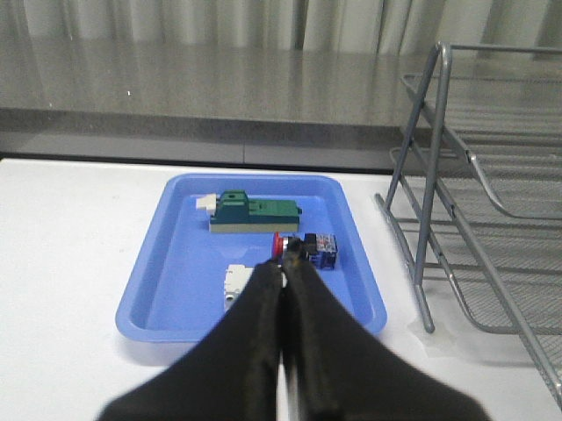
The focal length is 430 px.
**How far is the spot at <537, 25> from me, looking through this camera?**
1142 millimetres

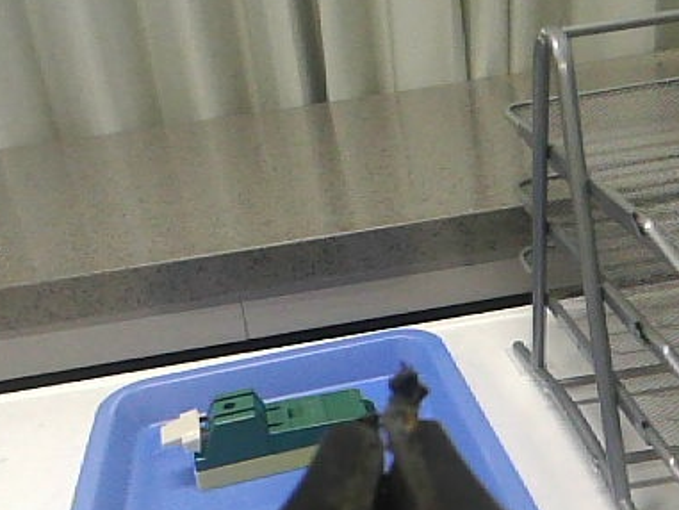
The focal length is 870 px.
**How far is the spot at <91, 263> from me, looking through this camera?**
753 millimetres

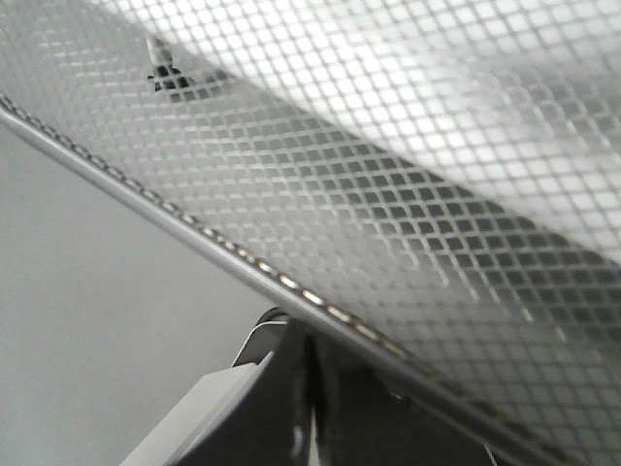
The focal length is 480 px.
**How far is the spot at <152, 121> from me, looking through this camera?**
169 millimetres

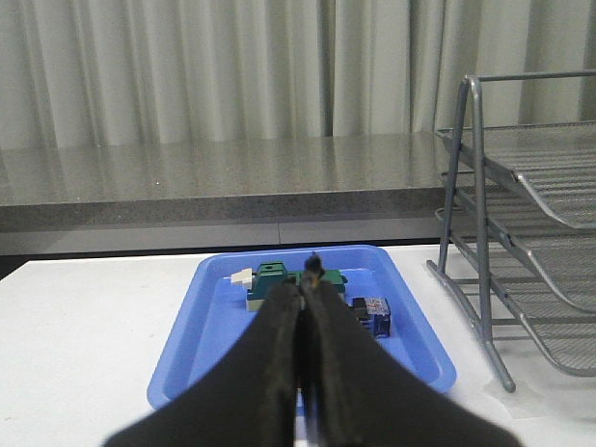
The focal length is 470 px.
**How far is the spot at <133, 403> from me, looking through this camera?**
437 millimetres

